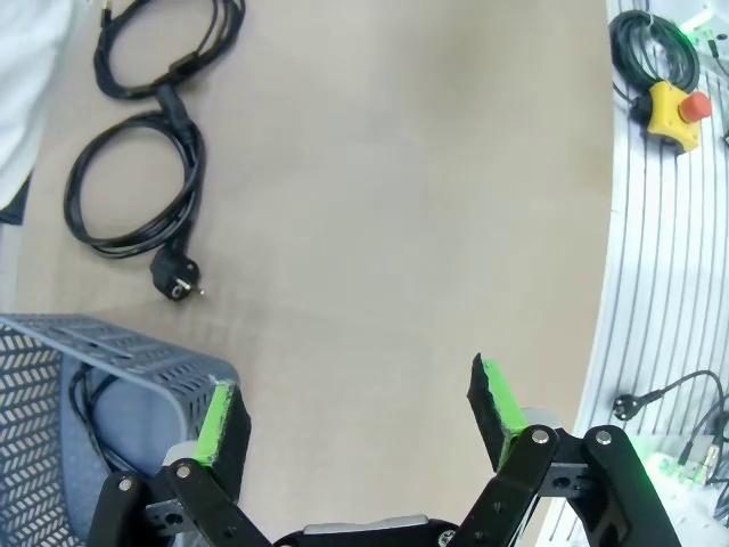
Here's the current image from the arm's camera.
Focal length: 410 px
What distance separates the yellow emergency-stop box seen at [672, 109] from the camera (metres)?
0.407 metres
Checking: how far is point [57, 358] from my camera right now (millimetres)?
332 millimetres
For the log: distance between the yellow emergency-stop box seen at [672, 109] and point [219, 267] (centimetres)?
57.7 centimetres
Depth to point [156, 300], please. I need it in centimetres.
34.0 centimetres
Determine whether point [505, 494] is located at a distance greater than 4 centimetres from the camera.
Yep
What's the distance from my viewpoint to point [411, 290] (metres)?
0.333 metres
